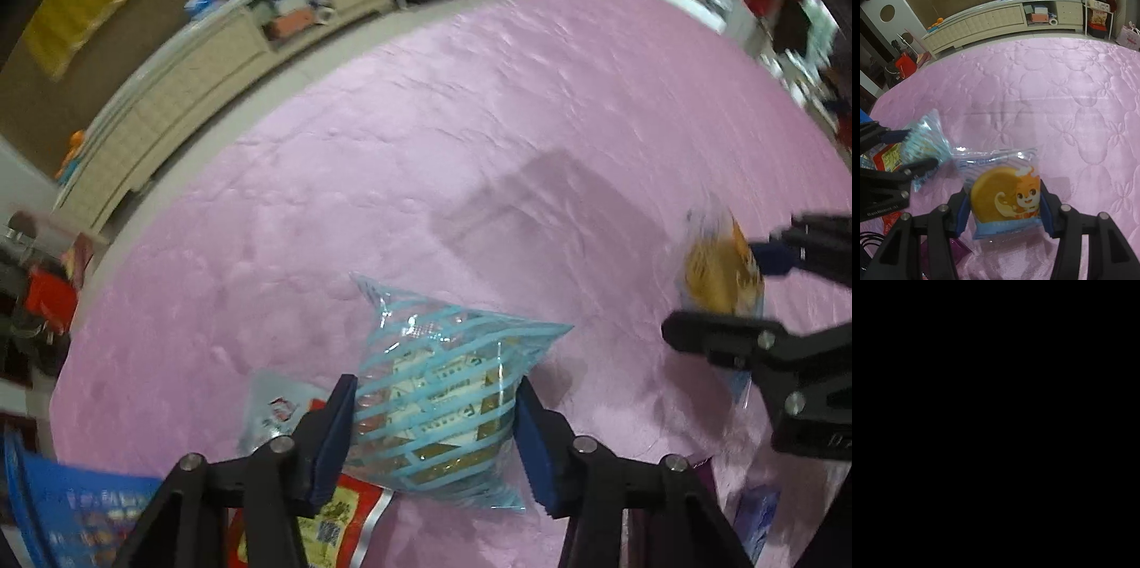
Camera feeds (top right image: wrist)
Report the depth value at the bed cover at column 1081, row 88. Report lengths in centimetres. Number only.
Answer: 14.3
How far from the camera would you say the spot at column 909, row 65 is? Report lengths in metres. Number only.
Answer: 1.242
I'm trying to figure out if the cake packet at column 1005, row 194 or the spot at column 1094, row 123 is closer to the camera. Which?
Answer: cake packet at column 1005, row 194
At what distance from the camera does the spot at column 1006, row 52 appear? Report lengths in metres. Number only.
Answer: 0.215
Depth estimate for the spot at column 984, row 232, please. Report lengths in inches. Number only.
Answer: 3.5
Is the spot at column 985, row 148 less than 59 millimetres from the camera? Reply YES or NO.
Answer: NO
